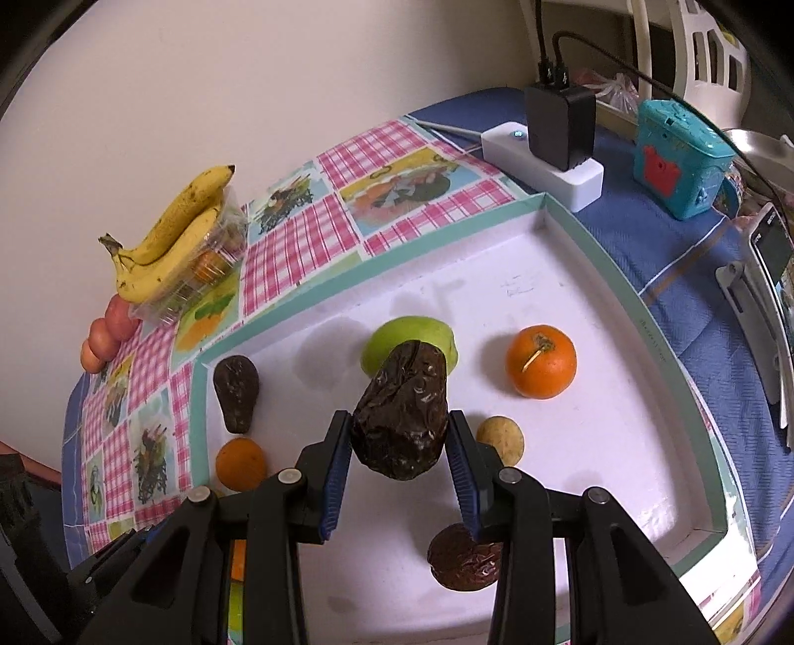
**Any idea how wide the dark wrinkled avocado is? Report lengths in metres.**
0.034 m.

**Of the dark round fruit and the black charger, which one is farther from the camera?**
The black charger.

**Measure the dark round fruit seen at column 464, row 558 to the black charger seen at column 551, row 144, straight line. Report lengths in metres.**
0.258 m.

